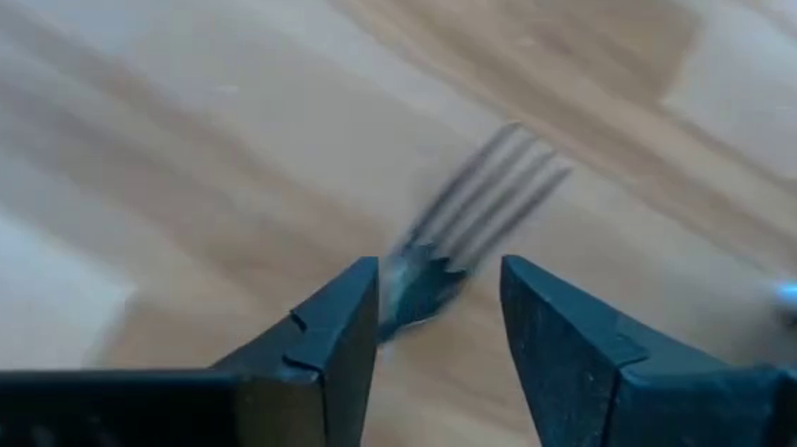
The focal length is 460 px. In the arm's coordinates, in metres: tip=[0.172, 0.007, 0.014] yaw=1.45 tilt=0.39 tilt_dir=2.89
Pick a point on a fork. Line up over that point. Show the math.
Fork: at (498, 188)
Going straight down, the gripper lands at: (430, 259)
Error right in the image ≈ 0.022 m
Error up in the image ≈ 0.022 m
Image right, in the arm's axes = (cos(yaw), sin(yaw)) = (cos(1.45), sin(1.45)) = (0.121, 0.993)
Image up, in the arm's axes = (-sin(yaw), cos(yaw)) = (-0.993, 0.121)
Move = error right · image right + error up · image up = 0.022 · (0.121, 0.993) + 0.022 · (-0.993, 0.121) = (-0.019, 0.025) m
Goal = tip + move = (0.172, 0.007) + (-0.019, 0.025) = (0.153, 0.032) m
Distance to move = √((-0.019)² + 0.025²) = 0.031 m
Lined up already (within 0.02 m)? 0.031 ≥ 0.02, so no
